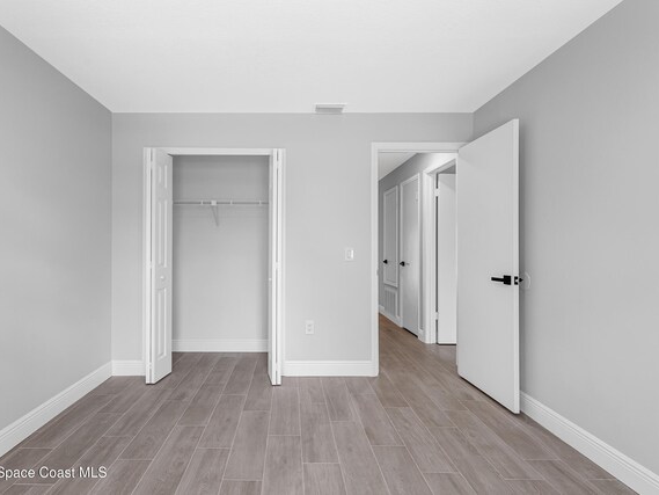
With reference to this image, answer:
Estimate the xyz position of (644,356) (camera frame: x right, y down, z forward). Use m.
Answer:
(1.56, 0.54, 1.95)

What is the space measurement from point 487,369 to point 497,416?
42 centimetres

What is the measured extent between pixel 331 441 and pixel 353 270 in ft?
5.39

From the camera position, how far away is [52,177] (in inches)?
107

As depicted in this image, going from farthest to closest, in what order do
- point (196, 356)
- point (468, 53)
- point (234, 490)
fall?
point (196, 356)
point (468, 53)
point (234, 490)

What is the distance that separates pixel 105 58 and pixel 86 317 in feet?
6.63

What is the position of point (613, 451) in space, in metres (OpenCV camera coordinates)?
(1.54, 1.11, 2.13)

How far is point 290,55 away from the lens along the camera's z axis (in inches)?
102

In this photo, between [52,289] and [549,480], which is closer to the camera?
[549,480]

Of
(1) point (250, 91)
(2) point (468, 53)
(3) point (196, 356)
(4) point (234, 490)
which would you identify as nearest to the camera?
(4) point (234, 490)

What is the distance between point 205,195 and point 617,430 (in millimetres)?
4029

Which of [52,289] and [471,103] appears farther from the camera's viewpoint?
[471,103]

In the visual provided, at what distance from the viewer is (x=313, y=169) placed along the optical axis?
12.1 feet

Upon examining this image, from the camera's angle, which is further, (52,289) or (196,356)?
(196,356)

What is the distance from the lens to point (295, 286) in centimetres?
367

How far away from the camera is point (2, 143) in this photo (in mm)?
2223

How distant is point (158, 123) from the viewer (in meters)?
3.63

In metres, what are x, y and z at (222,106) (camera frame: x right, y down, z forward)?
(-0.98, -1.29, 3.49)

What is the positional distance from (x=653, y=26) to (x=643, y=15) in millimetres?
96

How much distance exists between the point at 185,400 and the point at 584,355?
2.80 m

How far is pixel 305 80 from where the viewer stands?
2990mm

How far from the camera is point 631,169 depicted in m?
2.03

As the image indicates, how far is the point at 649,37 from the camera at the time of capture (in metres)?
1.93
